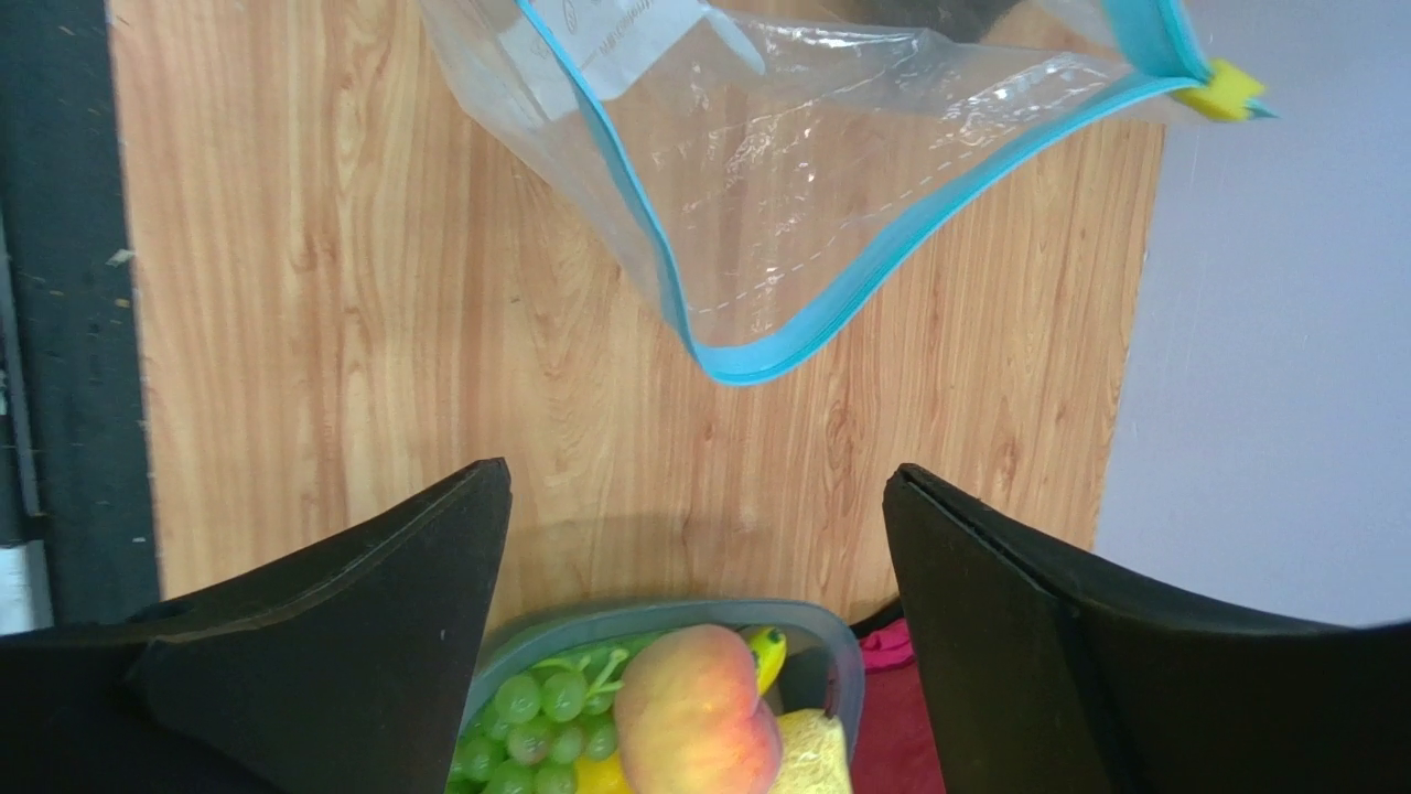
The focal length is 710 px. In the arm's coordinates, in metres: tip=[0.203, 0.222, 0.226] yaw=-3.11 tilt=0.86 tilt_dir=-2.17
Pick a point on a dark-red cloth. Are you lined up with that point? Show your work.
Dark-red cloth: at (894, 759)
Where the gripper would land, going straight down: (435, 348)
Gap right in the picture ≈ 0.272 m
Gap up in the picture ≈ -0.315 m
Picture right, in the arm's axes = (cos(yaw), sin(yaw)) = (cos(-3.11), sin(-3.11)) = (-1.000, -0.032)
Picture up, in the arm's axes = (-sin(yaw), cos(yaw)) = (0.032, -1.000)
Move = gap right × picture right + gap up × picture up = 0.272 × (-1.000, -0.032) + (-0.315) × (0.032, -1.000) = (-0.282, 0.306) m
Goal = tip + move = (0.203, 0.222) + (-0.282, 0.306) = (-0.079, 0.528) m
Distance to move = √((-0.282)² + 0.306²) = 0.416 m
Lined up (within 0.02 m)? 0.416 ≥ 0.02, so no
